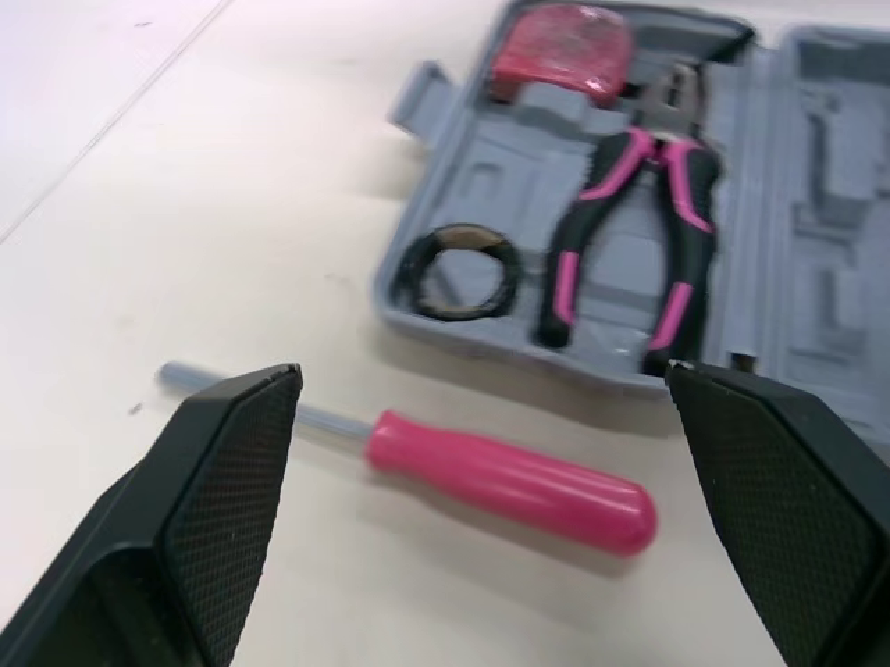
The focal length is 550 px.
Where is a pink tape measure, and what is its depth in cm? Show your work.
Location: (556, 46)
Opposite edges: (500, 50), (632, 56)
Size in the image = sqrt((632 - 500)**2 + (56 - 50)**2) = 132 px
True size ~ 6.2 cm
Depth = focal length * true size / size in the image = 550 * 6.2 / 132 = 25.8 cm
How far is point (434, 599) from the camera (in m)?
0.17
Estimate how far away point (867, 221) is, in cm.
20.4
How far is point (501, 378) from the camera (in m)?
0.20
